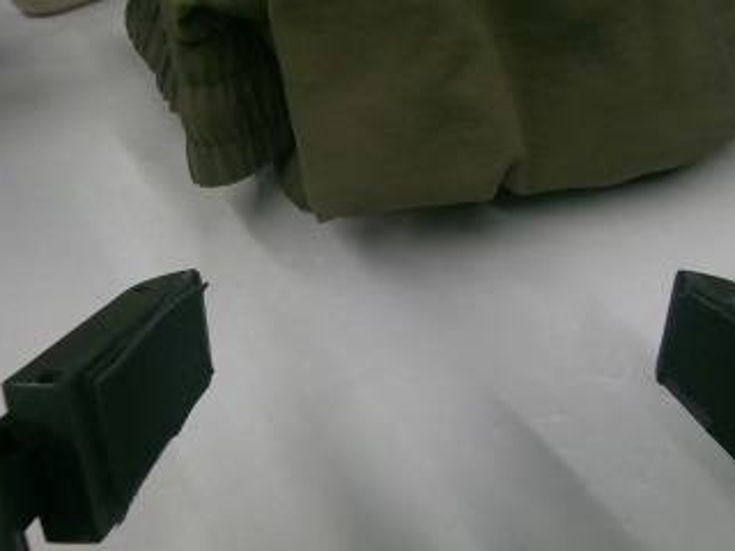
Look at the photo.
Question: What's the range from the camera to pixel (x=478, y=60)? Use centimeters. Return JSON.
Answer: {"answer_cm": 12.9}

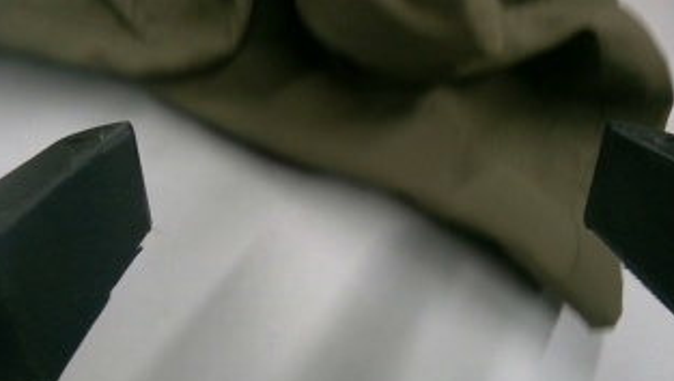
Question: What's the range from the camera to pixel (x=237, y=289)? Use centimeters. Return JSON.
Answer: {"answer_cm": 12.7}

